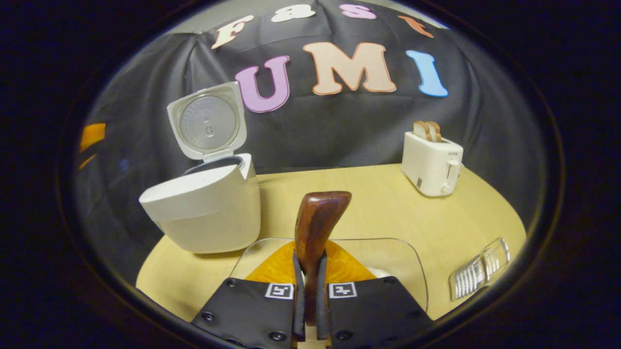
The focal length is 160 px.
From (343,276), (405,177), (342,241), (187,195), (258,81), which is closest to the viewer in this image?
(343,276)

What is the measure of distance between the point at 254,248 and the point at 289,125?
57.6cm

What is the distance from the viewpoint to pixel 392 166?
58.5cm

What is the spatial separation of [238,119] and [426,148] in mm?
527

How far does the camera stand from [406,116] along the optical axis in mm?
548

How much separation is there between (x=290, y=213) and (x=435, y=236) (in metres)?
0.372

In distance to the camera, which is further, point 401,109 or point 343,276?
point 401,109

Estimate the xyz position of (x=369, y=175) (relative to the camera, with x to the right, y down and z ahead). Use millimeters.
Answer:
(219, -12, 544)

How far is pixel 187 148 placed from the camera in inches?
14.14

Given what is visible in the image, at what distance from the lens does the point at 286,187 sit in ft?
1.789

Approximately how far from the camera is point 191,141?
356mm

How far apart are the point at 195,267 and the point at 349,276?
1.201 feet

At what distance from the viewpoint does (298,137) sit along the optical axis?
0.686 meters

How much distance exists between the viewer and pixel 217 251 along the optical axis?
0.253m

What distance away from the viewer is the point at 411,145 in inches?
17.00

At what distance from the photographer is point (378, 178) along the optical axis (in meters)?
0.512

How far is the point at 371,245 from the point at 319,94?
631 millimetres

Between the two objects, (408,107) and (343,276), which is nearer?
(343,276)

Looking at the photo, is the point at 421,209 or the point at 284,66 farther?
the point at 284,66

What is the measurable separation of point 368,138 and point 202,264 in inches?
30.49

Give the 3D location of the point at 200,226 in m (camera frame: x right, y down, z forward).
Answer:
(-0.191, 0.094, 0.210)

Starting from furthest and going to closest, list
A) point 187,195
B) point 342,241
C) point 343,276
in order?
1. point 342,241
2. point 187,195
3. point 343,276

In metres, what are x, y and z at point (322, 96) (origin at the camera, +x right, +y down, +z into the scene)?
(0.055, -0.388, 0.569)
